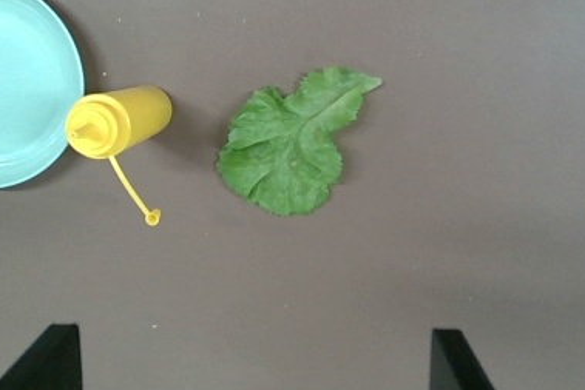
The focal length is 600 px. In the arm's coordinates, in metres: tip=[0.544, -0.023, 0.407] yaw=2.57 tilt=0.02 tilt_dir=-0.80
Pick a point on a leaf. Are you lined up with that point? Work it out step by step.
Leaf: at (281, 159)
Going straight down, the gripper lands at: (294, 141)
Gap right in the picture ~ -0.012 m
Gap up in the picture ~ -0.018 m
Picture right, in the arm's axes = (cos(yaw), sin(yaw)) = (cos(2.57), sin(2.57)) = (-0.841, 0.541)
Picture up, in the arm's axes = (-sin(yaw), cos(yaw)) = (-0.541, -0.841)
Move = gap right * picture right + gap up * picture up = -0.012 * (-0.841, 0.541) + (-0.018) * (-0.541, -0.841) = (0.020, 0.009) m
Target = tip + move = (0.544, -0.023) + (0.020, 0.009) = (0.564, -0.014) m
Length of the move = sqrt(0.020**2 + 0.009**2) = 0.022 m
Lined up (within 0.02 m)? 0.022 >= 0.02, so no
